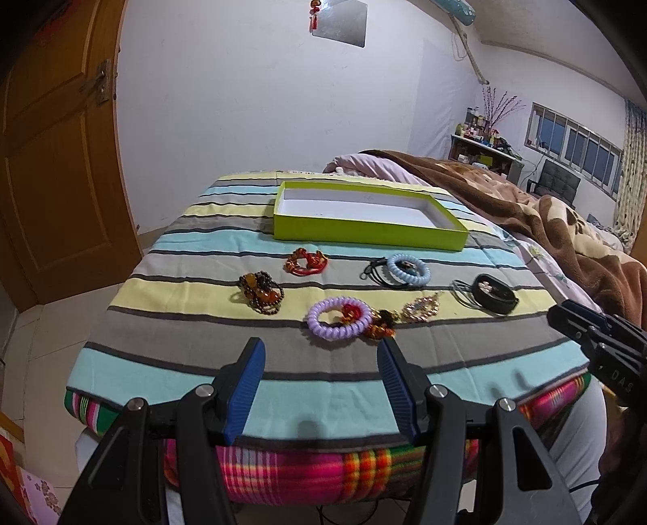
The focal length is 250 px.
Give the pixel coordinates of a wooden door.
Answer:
(60, 182)

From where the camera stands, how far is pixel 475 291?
247 mm

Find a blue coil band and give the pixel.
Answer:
(409, 269)

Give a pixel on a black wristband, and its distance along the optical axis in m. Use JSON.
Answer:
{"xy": [495, 298], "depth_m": 0.231}

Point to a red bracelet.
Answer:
[305, 261]

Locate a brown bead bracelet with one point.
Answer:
(261,293)

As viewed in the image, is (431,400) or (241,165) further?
(241,165)

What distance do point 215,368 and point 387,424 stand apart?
125 mm

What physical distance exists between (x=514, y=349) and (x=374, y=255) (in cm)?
19.8

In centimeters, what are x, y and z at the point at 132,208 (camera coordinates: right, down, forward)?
(-101.5, -37.7, 102.9)

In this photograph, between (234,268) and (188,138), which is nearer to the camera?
(234,268)

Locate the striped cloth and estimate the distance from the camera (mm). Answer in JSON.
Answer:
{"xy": [182, 355], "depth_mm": 164}

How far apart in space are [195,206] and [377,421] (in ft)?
1.352

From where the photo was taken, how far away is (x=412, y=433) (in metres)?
0.065

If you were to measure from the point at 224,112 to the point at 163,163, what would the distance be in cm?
41.3

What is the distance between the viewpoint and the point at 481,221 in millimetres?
451

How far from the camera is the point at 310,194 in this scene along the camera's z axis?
1.370 feet

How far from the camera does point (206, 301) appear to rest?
0.214 metres

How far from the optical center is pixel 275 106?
1120 millimetres

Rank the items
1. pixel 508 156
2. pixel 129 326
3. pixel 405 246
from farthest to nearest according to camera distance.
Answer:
pixel 508 156
pixel 405 246
pixel 129 326

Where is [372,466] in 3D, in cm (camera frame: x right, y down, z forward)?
(3.3, 11.5, 11.7)

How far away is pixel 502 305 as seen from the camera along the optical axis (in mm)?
225

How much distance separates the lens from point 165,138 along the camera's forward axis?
3.056ft
